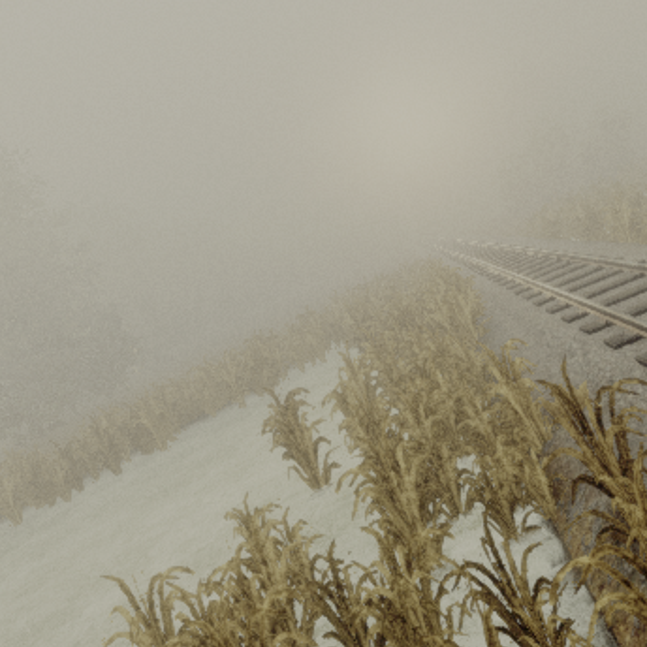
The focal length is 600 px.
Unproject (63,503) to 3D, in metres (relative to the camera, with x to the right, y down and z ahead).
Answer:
(-7.92, 5.43, 19.25)

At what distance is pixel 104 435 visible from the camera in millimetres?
19328

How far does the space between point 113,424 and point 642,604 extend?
19.6 metres

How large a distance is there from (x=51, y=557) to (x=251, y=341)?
1333cm

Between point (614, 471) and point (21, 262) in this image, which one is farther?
point (21, 262)

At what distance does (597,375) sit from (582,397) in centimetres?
89

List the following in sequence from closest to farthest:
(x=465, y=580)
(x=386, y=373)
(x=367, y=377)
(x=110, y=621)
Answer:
(x=465, y=580), (x=110, y=621), (x=386, y=373), (x=367, y=377)

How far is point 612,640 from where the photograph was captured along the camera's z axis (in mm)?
4594

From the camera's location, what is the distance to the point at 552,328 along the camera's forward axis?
11097 mm

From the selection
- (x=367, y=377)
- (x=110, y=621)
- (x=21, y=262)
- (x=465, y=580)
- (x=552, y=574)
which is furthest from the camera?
(x=21, y=262)

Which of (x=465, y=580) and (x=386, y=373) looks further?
(x=386, y=373)

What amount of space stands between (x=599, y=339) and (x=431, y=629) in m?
5.66

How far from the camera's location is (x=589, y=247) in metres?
18.9

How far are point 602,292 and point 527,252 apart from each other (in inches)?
431

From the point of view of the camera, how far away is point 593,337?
370 inches

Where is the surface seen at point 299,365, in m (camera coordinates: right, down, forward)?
(-0.83, 1.54, 22.92)

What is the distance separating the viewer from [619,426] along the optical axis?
14.1 ft

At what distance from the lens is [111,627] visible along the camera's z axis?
9.47 m

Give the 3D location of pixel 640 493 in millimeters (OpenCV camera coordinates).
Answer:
(1658, 880, 3115)

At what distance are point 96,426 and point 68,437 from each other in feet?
47.7

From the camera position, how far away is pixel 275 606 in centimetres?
611

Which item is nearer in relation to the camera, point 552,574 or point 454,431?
point 552,574
